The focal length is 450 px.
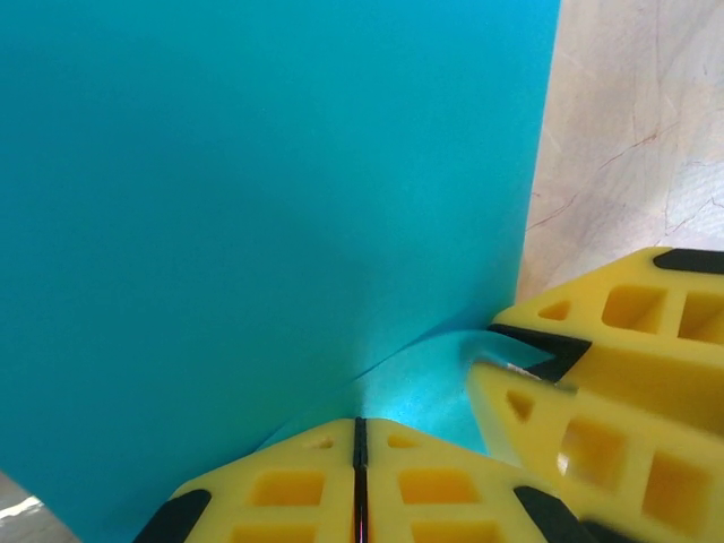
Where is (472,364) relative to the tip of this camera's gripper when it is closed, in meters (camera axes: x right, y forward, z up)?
(0.025, 0.006, 0.015)

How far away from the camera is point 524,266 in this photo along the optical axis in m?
0.106

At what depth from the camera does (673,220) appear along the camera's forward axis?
157mm

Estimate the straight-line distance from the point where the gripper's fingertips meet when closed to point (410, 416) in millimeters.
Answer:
15

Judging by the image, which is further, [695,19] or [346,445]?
[695,19]

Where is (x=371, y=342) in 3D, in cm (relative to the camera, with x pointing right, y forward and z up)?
(0.3, 8.3, -1.3)

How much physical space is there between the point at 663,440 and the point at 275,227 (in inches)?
2.77

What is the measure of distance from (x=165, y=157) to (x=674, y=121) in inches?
5.31

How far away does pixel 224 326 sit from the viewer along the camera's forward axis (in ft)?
0.204

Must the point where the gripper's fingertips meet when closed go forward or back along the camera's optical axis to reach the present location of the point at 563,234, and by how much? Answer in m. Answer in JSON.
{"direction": "forward", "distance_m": 0.019}

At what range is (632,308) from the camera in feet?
0.311

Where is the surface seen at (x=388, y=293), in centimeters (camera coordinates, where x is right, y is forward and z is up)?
(0.6, 8.0, -0.4)

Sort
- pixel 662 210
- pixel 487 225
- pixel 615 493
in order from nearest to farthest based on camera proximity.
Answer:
pixel 615 493, pixel 487 225, pixel 662 210

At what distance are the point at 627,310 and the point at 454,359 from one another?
0.128 ft

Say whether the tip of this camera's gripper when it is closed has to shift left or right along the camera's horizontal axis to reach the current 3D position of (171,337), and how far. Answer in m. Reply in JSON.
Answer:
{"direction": "left", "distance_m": 0.025}

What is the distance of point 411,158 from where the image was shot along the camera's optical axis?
0.069 meters

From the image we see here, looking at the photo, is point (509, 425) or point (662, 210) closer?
point (509, 425)

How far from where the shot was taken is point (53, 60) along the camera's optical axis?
39mm

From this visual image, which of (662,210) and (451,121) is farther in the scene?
(662,210)

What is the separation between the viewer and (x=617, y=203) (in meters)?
0.122

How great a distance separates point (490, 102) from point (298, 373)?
5.6 cm

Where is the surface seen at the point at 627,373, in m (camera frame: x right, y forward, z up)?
(0.053, 0.086, -0.020)

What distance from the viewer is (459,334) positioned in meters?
0.100

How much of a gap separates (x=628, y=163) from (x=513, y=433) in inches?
3.16

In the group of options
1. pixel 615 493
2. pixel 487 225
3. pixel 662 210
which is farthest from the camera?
pixel 662 210

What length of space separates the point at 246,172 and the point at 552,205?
2.98 inches

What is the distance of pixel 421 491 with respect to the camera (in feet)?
0.231
